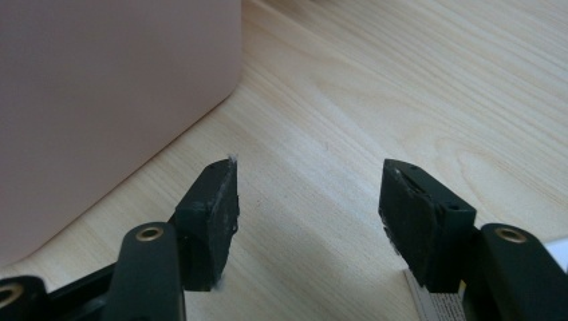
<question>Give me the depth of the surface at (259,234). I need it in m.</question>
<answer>about 0.132 m</answer>
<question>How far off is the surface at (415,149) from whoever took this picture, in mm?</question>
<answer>about 159 mm</answer>
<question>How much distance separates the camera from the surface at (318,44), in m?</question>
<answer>about 0.185 m</answer>
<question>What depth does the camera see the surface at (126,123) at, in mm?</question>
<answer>about 113 mm</answer>
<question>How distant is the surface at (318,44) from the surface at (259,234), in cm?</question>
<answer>about 12.4 cm</answer>
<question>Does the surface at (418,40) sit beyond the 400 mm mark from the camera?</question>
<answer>no</answer>
